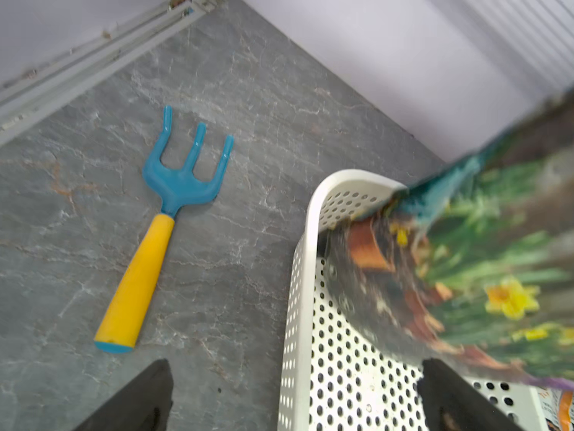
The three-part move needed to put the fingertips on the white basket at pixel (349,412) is 2.1 inches to the right, 6.5 inches down and 3.1 inches forward.
